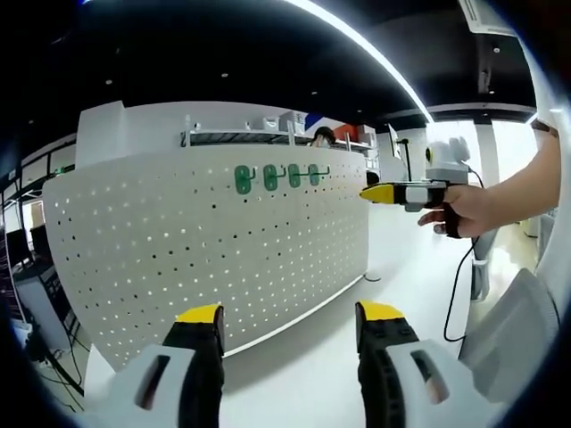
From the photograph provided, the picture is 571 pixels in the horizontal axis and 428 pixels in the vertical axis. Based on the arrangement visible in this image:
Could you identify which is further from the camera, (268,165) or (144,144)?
(144,144)

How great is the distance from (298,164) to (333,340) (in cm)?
35.3

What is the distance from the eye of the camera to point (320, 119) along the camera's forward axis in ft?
12.65

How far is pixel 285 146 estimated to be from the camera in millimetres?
327

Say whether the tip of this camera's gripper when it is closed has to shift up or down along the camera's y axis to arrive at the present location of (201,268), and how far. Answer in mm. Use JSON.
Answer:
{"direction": "down", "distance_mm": 26}

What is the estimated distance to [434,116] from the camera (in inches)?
137.51

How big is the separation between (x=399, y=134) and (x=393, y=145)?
3.90 meters

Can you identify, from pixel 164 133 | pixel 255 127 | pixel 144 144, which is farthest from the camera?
pixel 255 127

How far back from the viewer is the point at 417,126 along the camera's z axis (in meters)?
3.94

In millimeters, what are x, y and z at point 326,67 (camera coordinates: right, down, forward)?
(592, -2345, 2205)

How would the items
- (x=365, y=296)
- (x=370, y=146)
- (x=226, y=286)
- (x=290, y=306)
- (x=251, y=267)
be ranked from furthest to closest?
(x=370, y=146), (x=365, y=296), (x=290, y=306), (x=251, y=267), (x=226, y=286)

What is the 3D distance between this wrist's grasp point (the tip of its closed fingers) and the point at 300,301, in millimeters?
295

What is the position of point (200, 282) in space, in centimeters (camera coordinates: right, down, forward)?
(-13.3, 9.8, 25.4)

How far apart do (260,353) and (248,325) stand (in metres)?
0.07

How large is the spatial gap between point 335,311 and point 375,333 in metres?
0.38

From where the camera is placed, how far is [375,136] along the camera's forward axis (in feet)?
14.30

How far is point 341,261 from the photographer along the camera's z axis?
0.46m

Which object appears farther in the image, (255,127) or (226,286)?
(255,127)

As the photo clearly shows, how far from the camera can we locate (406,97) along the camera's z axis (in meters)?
3.05

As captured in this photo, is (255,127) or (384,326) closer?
(384,326)

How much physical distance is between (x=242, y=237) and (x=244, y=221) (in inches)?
1.02

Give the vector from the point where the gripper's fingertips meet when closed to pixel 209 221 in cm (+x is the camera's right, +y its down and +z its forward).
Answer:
(-11.2, -4.5, 13.3)

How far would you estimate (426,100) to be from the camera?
2.90 metres

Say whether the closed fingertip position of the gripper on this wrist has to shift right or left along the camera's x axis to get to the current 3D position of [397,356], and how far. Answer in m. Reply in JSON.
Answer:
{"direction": "right", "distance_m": 0.044}

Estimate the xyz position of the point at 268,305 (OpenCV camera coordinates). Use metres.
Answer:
(-0.038, 0.168, 0.335)

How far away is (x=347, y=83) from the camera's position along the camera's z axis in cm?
266.4
